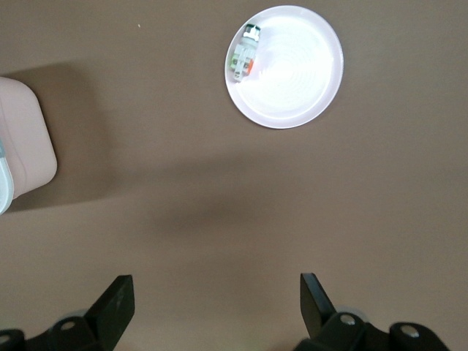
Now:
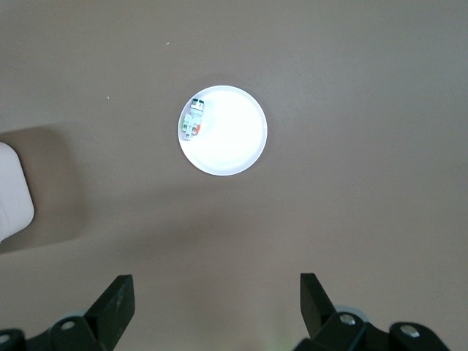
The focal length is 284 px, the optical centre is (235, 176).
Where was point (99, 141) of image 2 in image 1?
[129, 82]
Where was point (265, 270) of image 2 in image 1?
[324, 249]
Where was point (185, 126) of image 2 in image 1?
[235, 62]
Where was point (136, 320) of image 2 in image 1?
[169, 294]
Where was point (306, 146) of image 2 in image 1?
[394, 93]
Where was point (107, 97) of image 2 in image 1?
[138, 25]
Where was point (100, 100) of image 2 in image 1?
[130, 29]
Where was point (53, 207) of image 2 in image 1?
[77, 161]
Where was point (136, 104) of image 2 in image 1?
[173, 34]
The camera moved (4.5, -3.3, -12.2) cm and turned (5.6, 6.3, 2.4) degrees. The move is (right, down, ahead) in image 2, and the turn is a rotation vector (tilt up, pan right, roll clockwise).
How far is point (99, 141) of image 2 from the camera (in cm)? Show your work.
In image 1: (129, 82)
Lens distortion: small
With the camera's turn undone = (129, 82) rotated by (-5.6, -6.3, -2.4) degrees = (92, 113)
Disparity in y = 113 - 141 = -28 px
Pixels from centre = 113 - 176 = -63 px
Depth = (focal length × move down - pixels from centre × move ahead) / disparity = (284 × (-3.3) - (-63) × (-12.2)) / (-28) = (-937.2 - 768.6) / (-28) = -1705.8 / (-28) = 60.9 cm
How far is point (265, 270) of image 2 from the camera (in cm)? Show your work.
In image 1: (324, 249)
Lens distortion: small
With the camera's turn undone = (324, 249) rotated by (-5.6, -6.3, -2.4) degrees = (296, 274)
Disparity in x = 296 - 265 = 31 px
Pixels from centre = 296 - 235 = 61 px
Depth = (focal length × move right - pixels from centre × move ahead) / disparity = (284 × 4.5 - 61 × (-12.2)) / 31 = (1278 - (-744.2)) / 31 = 2022.2 / 31 = 65.2 cm
